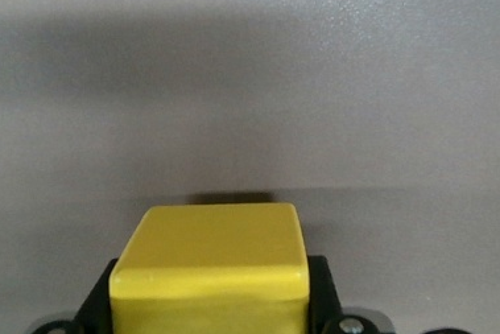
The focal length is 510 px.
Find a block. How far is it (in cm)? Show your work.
Location: (209, 292)
Opposite edges: (111, 306), (308, 306)
Apparent span = 308 - 111 = 197 px
Physical span ≈ 4.8 cm
Depth = focal length · physical span / apparent span = 510 · 4.8 / 197 = 12.4 cm
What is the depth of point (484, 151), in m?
0.18
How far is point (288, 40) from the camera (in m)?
0.17
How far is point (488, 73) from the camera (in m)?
0.18
